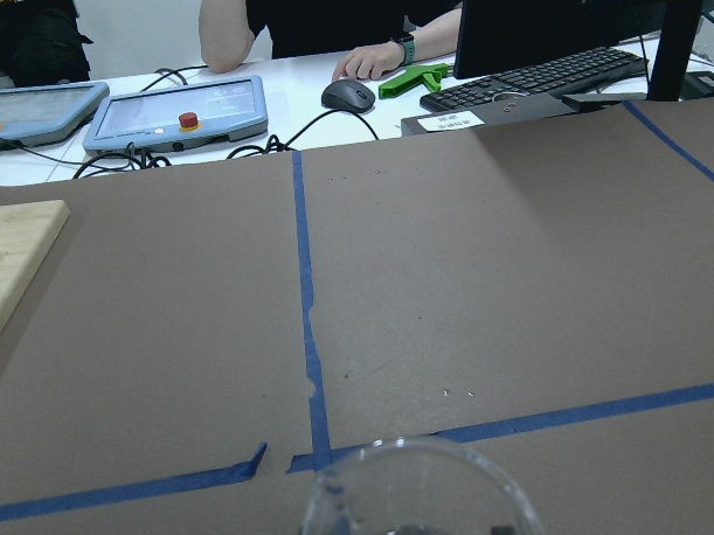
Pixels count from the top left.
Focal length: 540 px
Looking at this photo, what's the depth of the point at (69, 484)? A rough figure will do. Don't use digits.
three hundred fourteen millimetres

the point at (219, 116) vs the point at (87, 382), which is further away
the point at (219, 116)

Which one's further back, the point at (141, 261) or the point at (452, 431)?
the point at (141, 261)

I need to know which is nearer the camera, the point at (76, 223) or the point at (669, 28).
the point at (76, 223)

